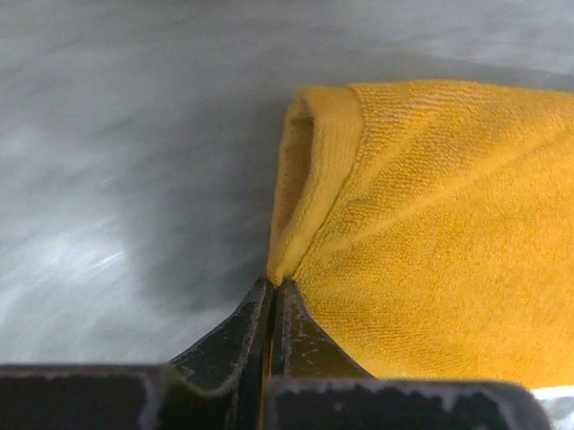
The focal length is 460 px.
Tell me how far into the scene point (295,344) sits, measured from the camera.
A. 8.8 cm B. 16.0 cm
A

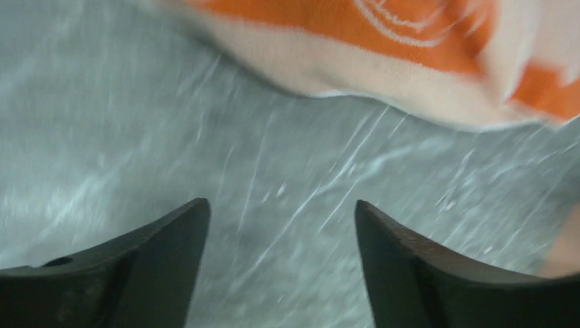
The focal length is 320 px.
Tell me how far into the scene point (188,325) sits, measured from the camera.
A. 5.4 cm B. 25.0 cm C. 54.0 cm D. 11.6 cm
B

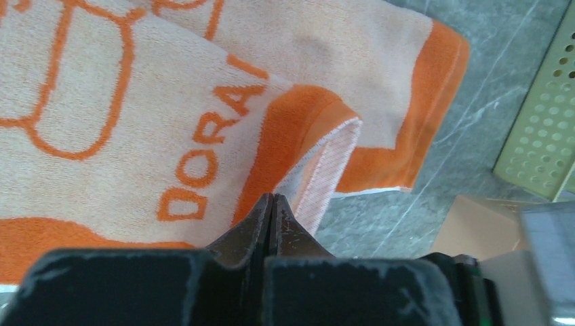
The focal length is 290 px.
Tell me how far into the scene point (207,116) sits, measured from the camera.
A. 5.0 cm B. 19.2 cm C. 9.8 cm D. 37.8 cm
B

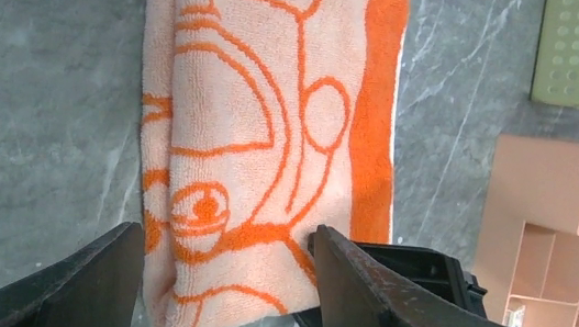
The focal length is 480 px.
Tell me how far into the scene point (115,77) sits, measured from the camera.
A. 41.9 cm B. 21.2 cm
B

